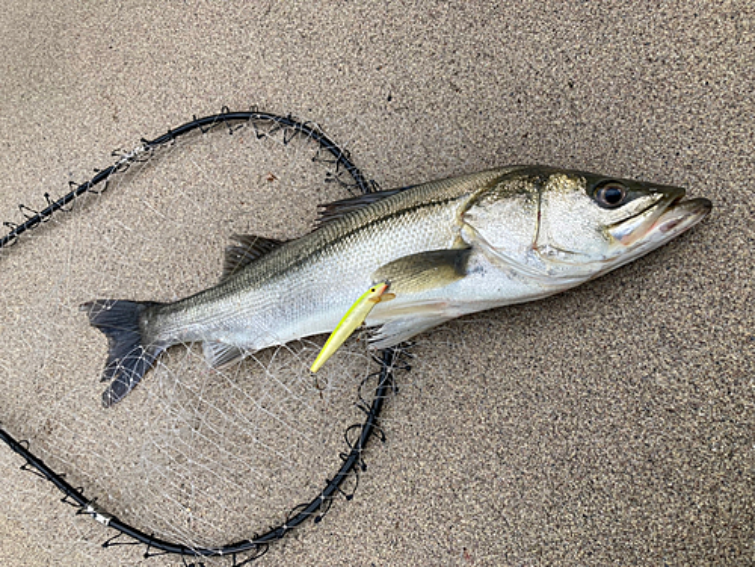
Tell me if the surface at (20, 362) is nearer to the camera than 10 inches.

no

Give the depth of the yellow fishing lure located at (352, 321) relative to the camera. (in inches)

The depth is 18 inches.

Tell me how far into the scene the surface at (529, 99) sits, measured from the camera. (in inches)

Somewhere near 22 inches.

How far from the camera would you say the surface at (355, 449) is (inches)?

The depth is 21 inches.

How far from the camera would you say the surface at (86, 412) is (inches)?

Looks like 25 inches.

